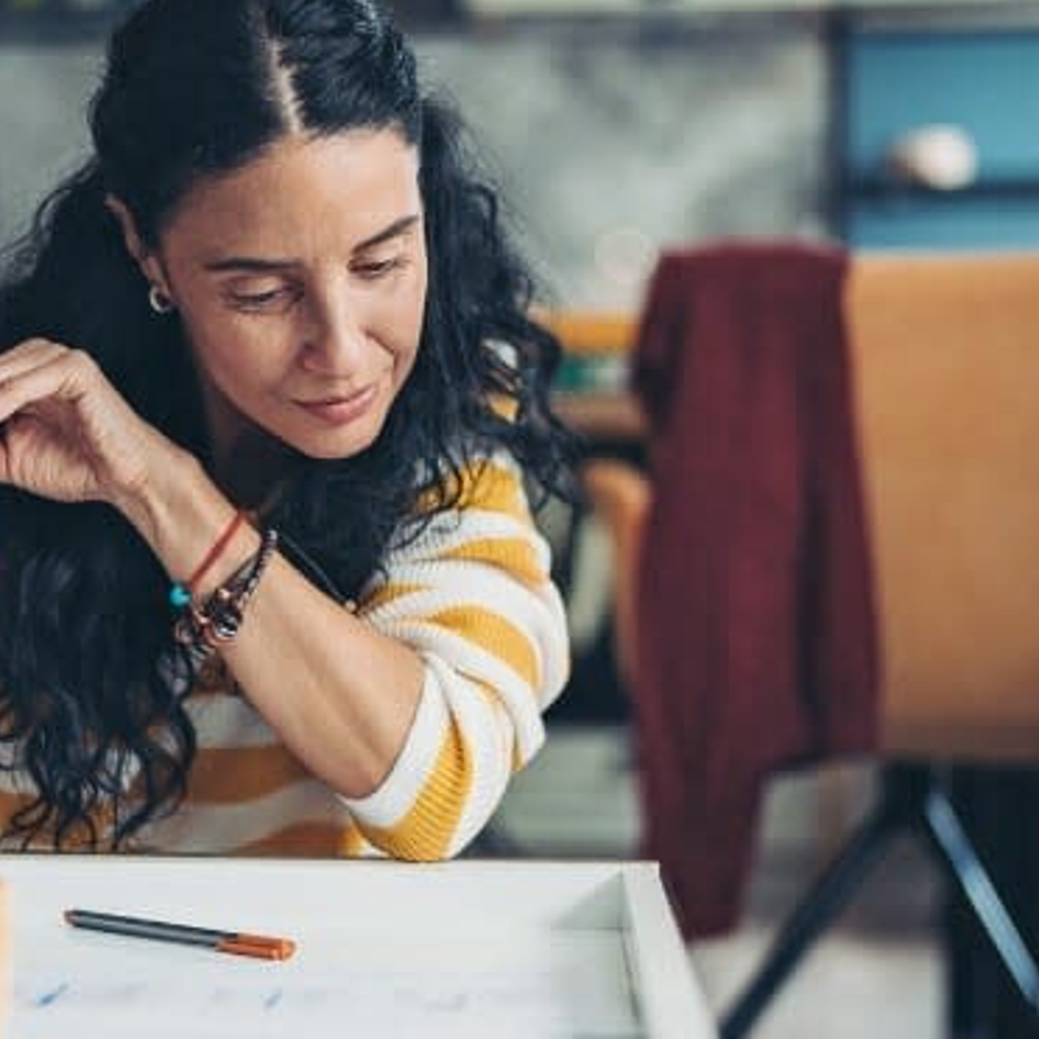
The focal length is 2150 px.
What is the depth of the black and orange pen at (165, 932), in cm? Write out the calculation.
Edges: (63, 919), (295, 952)
Physical size parallel to the image plane ≈ 9.6 cm
Size in pixels = sqrt((295 - 63)^2 + (952 - 919)^2) = 234 px
Depth = focal length * physical size / size in pixels = 2150 * 9.6 / 234 = 88.2 cm
